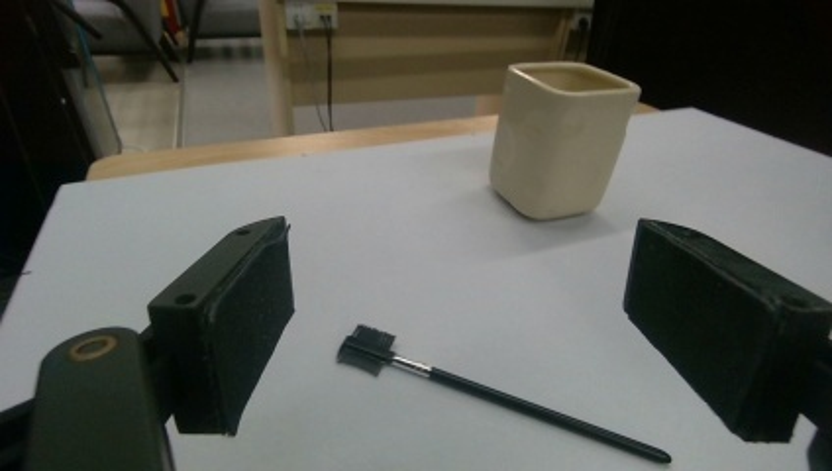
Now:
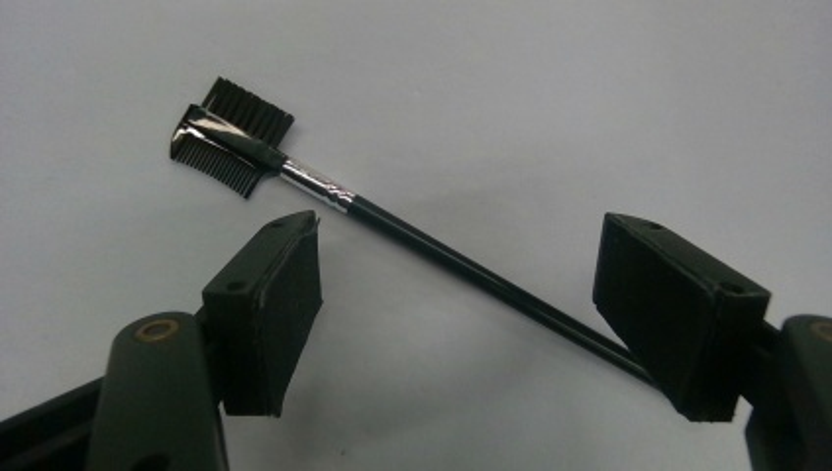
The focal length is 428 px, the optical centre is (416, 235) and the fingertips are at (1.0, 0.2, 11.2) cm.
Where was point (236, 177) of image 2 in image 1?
[370, 367]
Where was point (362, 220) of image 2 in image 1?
[438, 380]
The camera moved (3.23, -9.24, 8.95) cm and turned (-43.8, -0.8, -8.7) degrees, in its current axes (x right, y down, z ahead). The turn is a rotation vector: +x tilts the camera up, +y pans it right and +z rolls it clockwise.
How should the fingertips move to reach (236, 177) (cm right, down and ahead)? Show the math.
Same point in image 1: (370, 367)
Lens distortion: small
With the camera's turn undone = (370, 367) rotated by (43.8, 0.8, 8.7) degrees = (380, 12)
Parallax in y = 12 − 177 = -165 px
Pixels from centre = 12 − 235 = -223 px
Depth = (focal length × move down − pixels from centre × move ahead) ÷ parallax = (428 × (-9.24) − (-223) × 8.95) ÷ (-165) = (-3954.72 − (-1995.85)) ÷ (-165) = -1958.87 ÷ (-165) = 11.9 cm
Right of the camera = (x − centre x) × depth ÷ focal length = (236 − 416) × 11.9 ÷ 428 = -5.0 cm
Down from the camera = (y − centre y) × depth ÷ focal length = (177 − 235) × 11.9 ÷ 428 = -1.6 cm
From the fingertips = (right, down, depth) − fingertips = (-5.0, -1.6, 11.9) − (1.0, 0.2, 11.2) = (-6.0, -1.8, 0.7) cm
Is that point where the fingertips would close? no
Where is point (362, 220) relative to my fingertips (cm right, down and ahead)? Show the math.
Same point in image 1: (438, 380)
Lens distortion: small
With the camera's turn undone = (438, 380) rotated by (43.8, 0.8, 8.7) degrees = (449, 38)
Parallax in y = 38 − 220 = -182 px
Pixels from centre = 38 − 235 = -197 px
Depth = (focal length × move down − pixels from centre × move ahead) ÷ parallax = (428 × (-9.24) − (-197) × 8.95) ÷ (-182) = (-3954.72 − (-1763.15)) ÷ (-182) = -2191.57 ÷ (-182) = 12.0 cm
Right of the camera = (x − centre x) × depth ÷ focal length = (362 − 416) × 12.0 ÷ 428 = -1.5 cm
Down from the camera = (y − centre y) × depth ÷ focal length = (220 − 235) × 12.0 ÷ 428 = -0.4 cm
From the fingertips = (right, down, depth) − fingertips = (-1.5, -0.4, 12.0) − (1.0, 0.2, 11.2) = (-2.5, -0.6, 0.8) cm
Is that point where the fingertips would close? maybe
